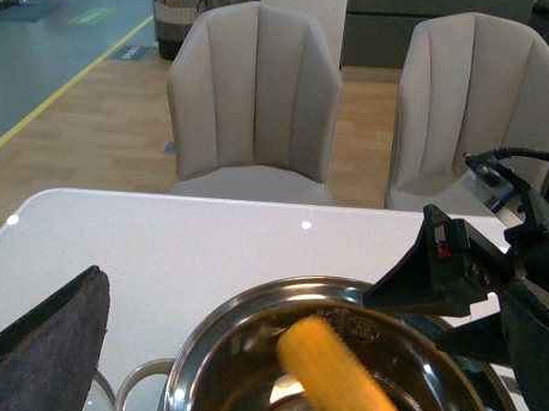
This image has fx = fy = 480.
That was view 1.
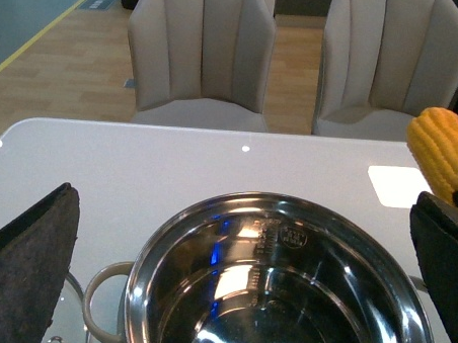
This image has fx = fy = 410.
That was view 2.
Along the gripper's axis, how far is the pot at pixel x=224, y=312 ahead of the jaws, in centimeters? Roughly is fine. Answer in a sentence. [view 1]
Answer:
The remaining forward travel before the fingers are even with the pot at pixel x=224, y=312 is 21 cm.
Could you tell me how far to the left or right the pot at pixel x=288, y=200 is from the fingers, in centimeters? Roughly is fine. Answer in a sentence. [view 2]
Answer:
The TCP must translate sideways to align with the pot at pixel x=288, y=200, by 8 cm right.
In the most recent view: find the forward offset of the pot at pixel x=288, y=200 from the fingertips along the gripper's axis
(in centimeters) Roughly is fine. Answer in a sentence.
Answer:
The approach depth from the fingertips to the pot at pixel x=288, y=200 is about 24 cm.
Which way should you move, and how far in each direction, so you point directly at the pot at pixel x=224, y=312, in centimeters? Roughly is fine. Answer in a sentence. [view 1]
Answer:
The alignment correction needed for the pot at pixel x=224, y=312 in the gripper's frame is 4 cm left and 21 cm down.
